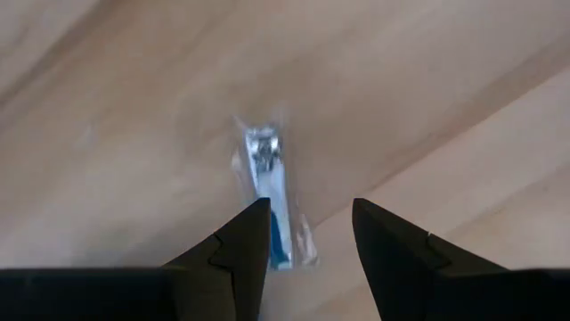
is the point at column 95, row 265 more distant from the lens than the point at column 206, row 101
yes
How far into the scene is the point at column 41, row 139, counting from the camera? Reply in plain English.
The camera is 12.9 cm from the point at column 41, row 139.
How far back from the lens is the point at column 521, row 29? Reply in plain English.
About 11.9 cm from the camera.
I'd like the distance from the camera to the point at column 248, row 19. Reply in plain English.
Roughly 11.5 cm from the viewpoint.
